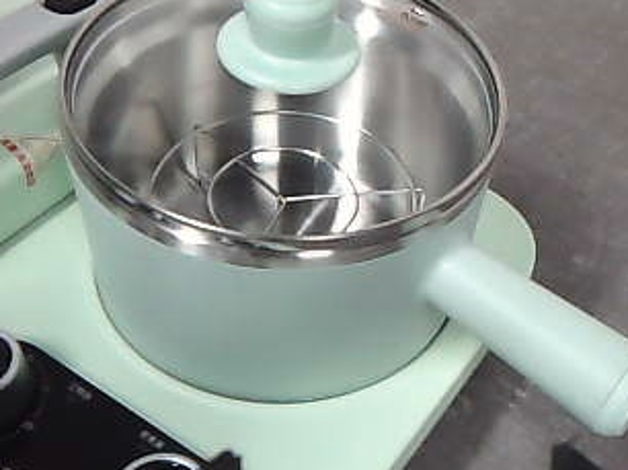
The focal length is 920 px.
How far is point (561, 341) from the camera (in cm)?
30.4
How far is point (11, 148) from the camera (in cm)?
36.7
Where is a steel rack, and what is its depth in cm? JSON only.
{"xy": [288, 181], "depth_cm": 37.5}
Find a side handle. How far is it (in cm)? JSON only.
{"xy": [540, 335], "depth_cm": 30.7}
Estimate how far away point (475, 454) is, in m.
0.400
